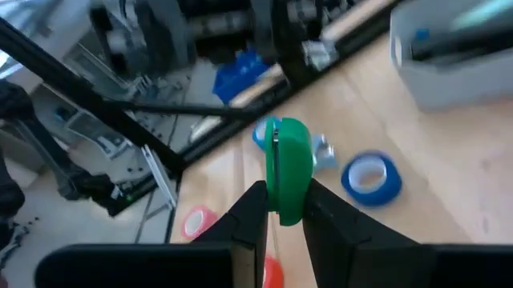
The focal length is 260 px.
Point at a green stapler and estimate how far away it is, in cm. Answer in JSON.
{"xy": [287, 167], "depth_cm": 9.1}
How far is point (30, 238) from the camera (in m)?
4.160
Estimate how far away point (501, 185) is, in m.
0.228
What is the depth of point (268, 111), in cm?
55.9
